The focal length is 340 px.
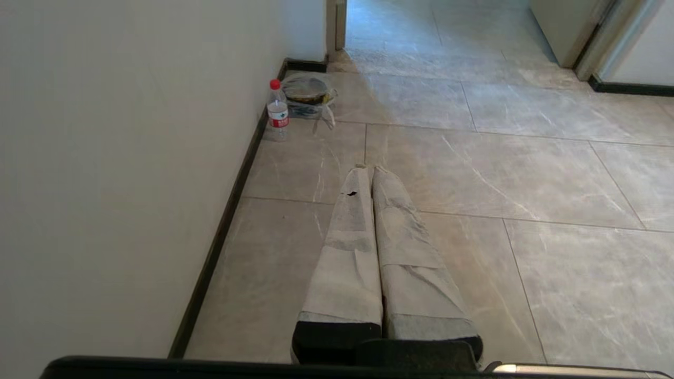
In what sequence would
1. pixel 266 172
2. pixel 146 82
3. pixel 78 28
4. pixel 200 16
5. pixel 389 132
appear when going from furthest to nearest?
pixel 389 132, pixel 266 172, pixel 200 16, pixel 146 82, pixel 78 28

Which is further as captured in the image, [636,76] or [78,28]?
[636,76]

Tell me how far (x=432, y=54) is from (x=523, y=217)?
3.386 ft

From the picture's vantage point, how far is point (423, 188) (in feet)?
3.476

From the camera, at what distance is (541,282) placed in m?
0.850

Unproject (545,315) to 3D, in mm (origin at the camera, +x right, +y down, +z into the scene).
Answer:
(484, 283, 792)

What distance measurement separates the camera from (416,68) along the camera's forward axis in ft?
5.211

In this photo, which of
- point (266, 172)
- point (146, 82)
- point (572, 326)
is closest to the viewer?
point (146, 82)

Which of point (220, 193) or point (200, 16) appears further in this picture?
point (220, 193)

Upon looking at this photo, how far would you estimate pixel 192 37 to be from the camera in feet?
2.198

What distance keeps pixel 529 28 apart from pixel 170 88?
2116mm

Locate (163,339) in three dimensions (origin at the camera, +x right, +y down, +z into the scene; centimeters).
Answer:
(-32.9, 27.6, 64.4)

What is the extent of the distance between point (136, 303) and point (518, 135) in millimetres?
1284

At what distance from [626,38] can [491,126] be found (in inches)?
27.02

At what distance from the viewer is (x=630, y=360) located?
0.731 meters

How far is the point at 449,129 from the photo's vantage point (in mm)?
1268

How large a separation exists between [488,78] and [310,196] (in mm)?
1069

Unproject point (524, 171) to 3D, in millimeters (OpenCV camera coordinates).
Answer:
(619, -73, 1127)

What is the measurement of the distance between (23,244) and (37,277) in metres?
0.043

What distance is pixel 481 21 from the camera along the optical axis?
2027 millimetres

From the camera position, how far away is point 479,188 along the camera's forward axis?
3.501 ft

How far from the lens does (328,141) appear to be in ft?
3.929

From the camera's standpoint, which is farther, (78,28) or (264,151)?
(264,151)
